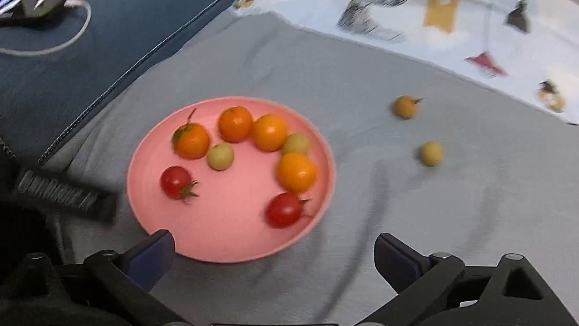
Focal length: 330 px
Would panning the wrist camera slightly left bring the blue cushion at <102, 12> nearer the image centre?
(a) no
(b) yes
b

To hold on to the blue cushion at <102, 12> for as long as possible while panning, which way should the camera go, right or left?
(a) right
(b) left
b

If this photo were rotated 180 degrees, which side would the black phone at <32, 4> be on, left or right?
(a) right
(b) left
a

